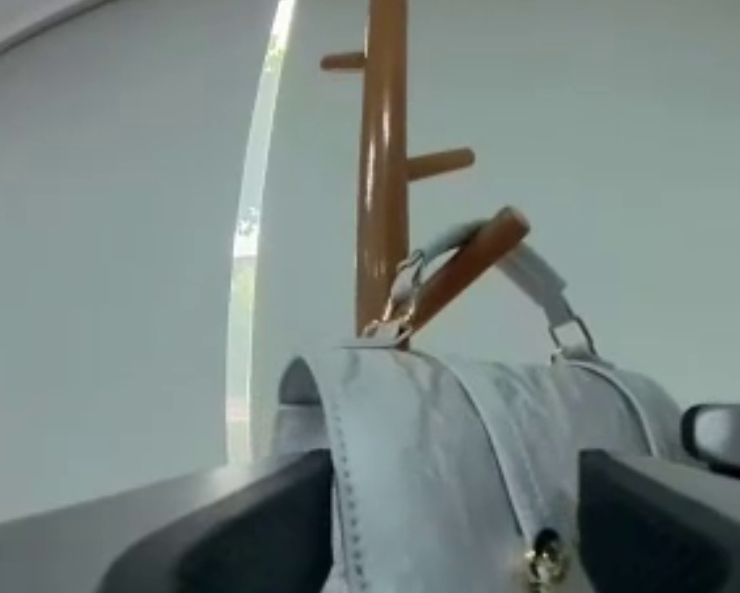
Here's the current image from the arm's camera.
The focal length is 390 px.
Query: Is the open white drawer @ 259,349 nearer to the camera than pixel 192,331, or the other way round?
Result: This image doesn't seem to have an open white drawer in it.
